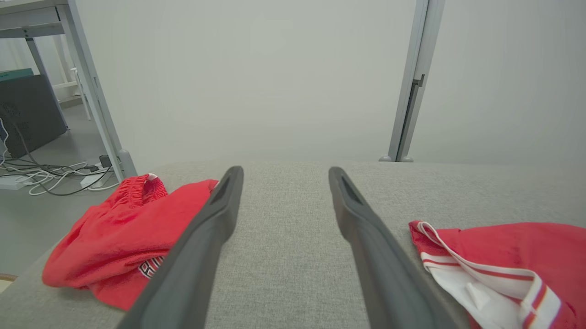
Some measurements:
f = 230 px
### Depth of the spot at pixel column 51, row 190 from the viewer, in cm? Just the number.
104.1

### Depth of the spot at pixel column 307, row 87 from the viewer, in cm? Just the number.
68.0

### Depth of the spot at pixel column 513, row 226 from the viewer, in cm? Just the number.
23.9

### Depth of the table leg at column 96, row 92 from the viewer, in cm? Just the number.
75.6

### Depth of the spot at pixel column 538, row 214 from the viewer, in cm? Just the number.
29.2

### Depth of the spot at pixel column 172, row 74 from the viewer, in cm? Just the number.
69.7

